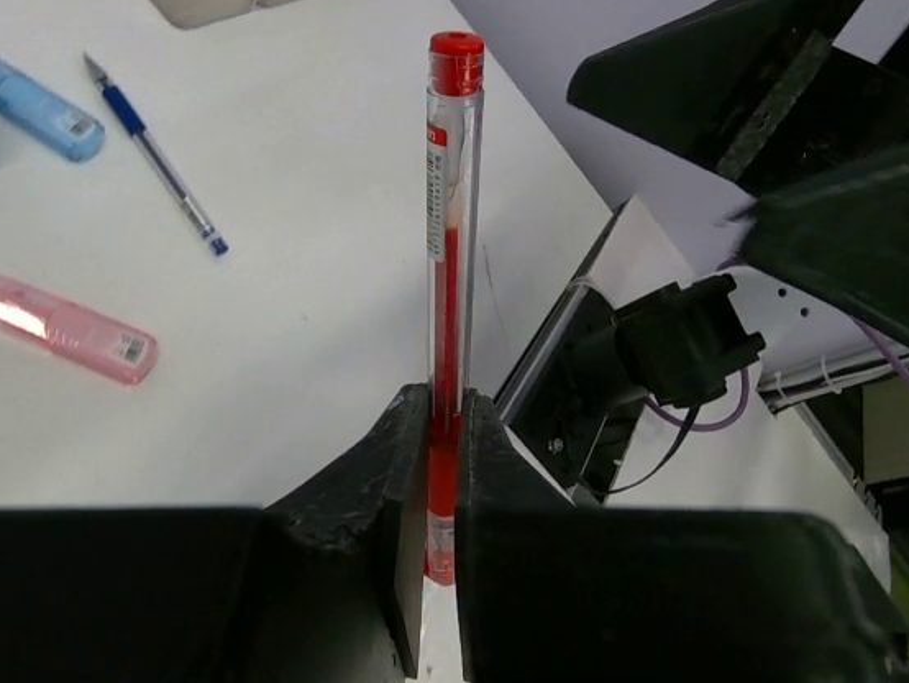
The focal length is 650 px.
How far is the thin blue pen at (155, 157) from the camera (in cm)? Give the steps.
Real size ≈ 13.9 cm
Endpoints: (83, 53), (224, 254)
Size in the image = √((224 - 83)² + (254 - 53)²) = 246 px
Distance from the camera = focal length × real size / size in the image = 650 × 13.9 / 246 = 36.7 cm
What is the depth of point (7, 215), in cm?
31.4
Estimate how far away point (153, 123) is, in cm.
38.5
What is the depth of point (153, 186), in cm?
37.0
